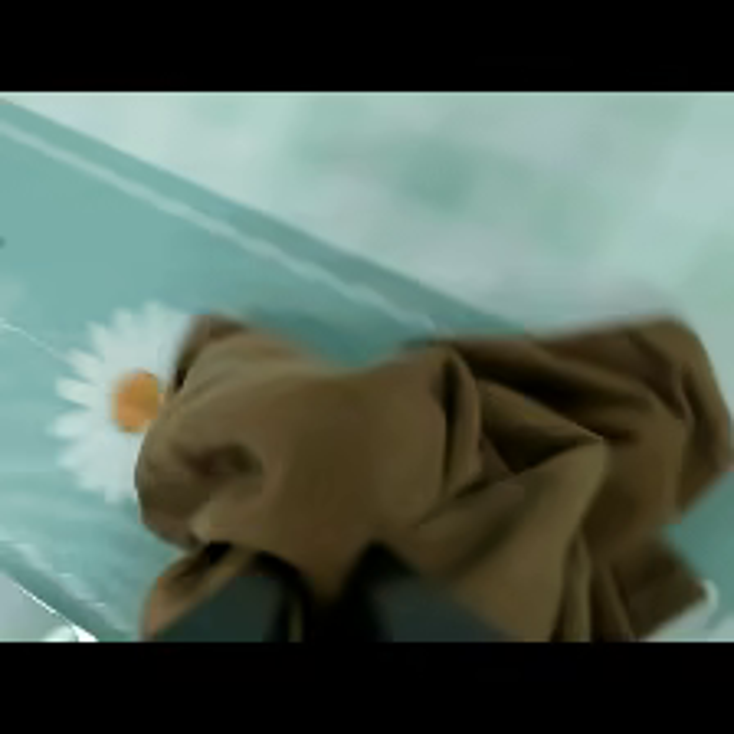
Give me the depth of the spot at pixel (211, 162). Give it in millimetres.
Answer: 459 mm
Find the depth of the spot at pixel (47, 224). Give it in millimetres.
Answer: 503 mm
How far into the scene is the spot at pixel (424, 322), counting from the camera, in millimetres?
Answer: 394 mm
